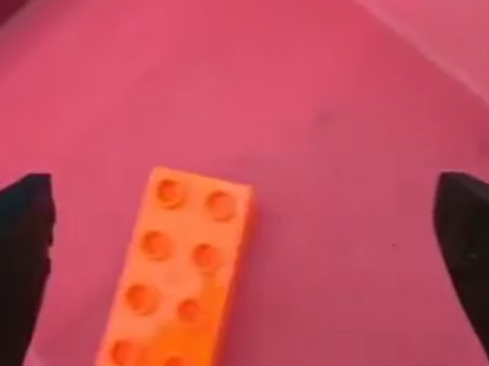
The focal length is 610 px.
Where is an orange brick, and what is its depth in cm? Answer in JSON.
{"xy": [174, 282], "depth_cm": 18.0}
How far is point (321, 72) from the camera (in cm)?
21.6
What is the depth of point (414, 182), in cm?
19.6
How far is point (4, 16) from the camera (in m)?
0.252
